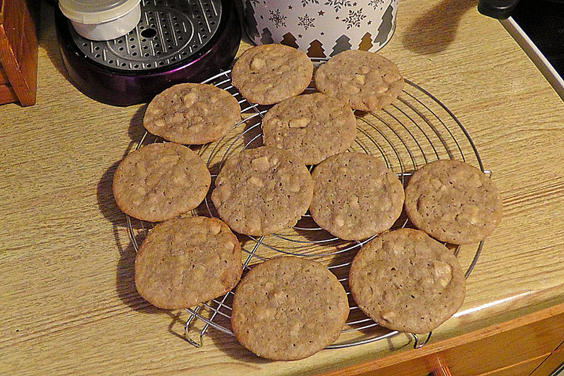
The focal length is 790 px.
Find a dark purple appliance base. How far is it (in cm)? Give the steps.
Position in the image: (147, 79)
Edges: (71, 77), (235, 53)
Span in pixels = √((235 − 71)² + (77 − 53)²) = 166 px
Real span ≈ 15.4 cm
Distance = focal length × real span / span in pixels = 790 × 15.4 / 166 = 73.3 cm
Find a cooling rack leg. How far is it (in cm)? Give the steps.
Position in the image: (188, 329)
Edges: (194, 309), (194, 346)
Span in pixels = 346 − 309 = 37 px
Real span ≈ 2.9 cm
Distance = focal length × real span / span in pixels = 790 × 2.9 / 37 = 61.9 cm
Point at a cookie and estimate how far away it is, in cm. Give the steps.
Position in the image: (407, 281)
Edges: (351, 265), (463, 298)
Span in pixels = √((463 − 351)² + (298 − 265)²) = 117 px
Real span ≈ 9.2 cm
Distance = focal length × real span / span in pixels = 790 × 9.2 / 117 = 62.1 cm
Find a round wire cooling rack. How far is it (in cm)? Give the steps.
Position in the image: (379, 138)
Edges: (188, 308), (459, 123)
Span in pixels = √((459 − 188)² + (308 − 123)²) = 328 px
Real span ≈ 29.2 cm
Distance = focal length × real span / span in pixels = 790 × 29.2 / 328 = 70.3 cm
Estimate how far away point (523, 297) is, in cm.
62.8
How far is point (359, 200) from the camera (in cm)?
66.3
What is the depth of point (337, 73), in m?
0.731
